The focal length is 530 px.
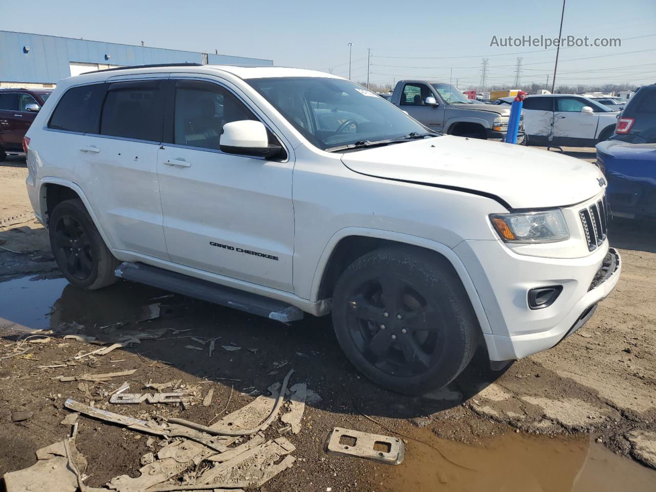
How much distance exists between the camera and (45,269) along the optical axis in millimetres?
5824

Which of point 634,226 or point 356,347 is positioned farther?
point 634,226

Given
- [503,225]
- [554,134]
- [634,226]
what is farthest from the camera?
[554,134]

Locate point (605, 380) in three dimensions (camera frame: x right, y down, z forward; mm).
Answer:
(1787, 866, 3408)

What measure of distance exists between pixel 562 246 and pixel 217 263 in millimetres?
2296

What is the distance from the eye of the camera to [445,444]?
286 cm

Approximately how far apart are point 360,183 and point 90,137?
274 cm

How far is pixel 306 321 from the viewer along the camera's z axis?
14.4 ft

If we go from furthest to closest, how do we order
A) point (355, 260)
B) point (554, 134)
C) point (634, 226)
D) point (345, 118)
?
point (554, 134)
point (634, 226)
point (345, 118)
point (355, 260)

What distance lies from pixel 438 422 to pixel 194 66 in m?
3.07

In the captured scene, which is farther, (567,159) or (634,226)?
(634,226)

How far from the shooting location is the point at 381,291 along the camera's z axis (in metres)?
3.24

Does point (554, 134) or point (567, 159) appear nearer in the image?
point (567, 159)

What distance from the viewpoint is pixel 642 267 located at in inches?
217

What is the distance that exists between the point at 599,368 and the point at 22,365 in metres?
4.01

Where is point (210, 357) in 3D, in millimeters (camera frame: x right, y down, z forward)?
(-846, 806, 3809)

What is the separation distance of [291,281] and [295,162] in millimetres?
774

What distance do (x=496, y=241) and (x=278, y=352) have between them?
73.0 inches

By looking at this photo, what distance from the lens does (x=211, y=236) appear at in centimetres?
377

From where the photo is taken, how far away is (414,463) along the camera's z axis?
2729 millimetres

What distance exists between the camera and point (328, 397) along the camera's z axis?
3.29 metres

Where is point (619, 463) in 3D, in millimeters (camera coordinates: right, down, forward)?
(1481, 1104, 2686)

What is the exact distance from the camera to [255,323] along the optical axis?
4371mm
